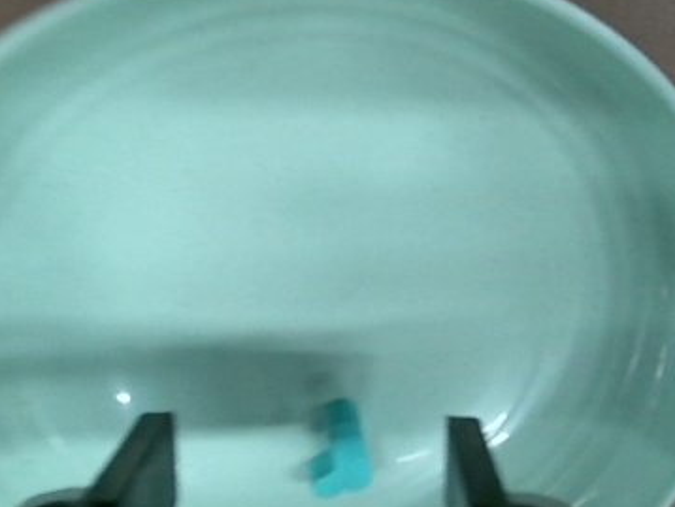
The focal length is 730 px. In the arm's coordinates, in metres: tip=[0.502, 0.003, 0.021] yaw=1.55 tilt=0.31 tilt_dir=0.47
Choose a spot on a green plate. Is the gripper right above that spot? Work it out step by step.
Green plate: at (251, 185)
Spot straight below the gripper: (305, 390)
Offset right in the image ~ -0.009 m
Offset up in the image ~ 0.057 m
Image right, in the arm's axes = (cos(yaw), sin(yaw)) = (cos(1.55), sin(1.55)) = (0.021, 1.000)
Image up, in the arm's axes = (-sin(yaw), cos(yaw)) = (-1.000, 0.021)
Move = offset right * image right + offset up * image up = -0.009 * (0.021, 1.000) + 0.057 * (-1.000, 0.021) = (-0.057, -0.008) m
Target = tip + move = (0.502, 0.003) + (-0.057, -0.008) = (0.445, -0.005) m
Distance to move = sqrt((-0.057)**2 + (-0.008)**2) = 0.058 m
Lined up (within 0.02 m)? 0.058 >= 0.02, so no
